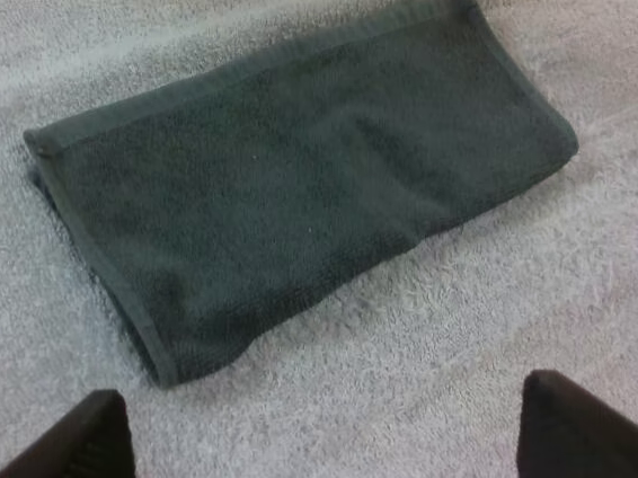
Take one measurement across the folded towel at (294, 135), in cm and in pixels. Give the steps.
Actual size ≈ 13.1 cm
Endpoints: (247, 53), (370, 266)
Size in pixels = √((370 - 247)² + (266 - 53)²) = 246 px
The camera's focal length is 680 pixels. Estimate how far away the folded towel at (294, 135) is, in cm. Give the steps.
Depth = focal length × actual size / size in pixels = 680 × 13.1 / 246 = 36.2 cm
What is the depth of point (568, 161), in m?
0.407
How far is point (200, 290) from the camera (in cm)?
31.2
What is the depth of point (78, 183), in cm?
31.6
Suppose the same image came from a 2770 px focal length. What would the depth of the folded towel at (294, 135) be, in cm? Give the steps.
Depth = focal length × actual size / size in pixels = 2770 × 13.1 / 246 = 147.5 cm
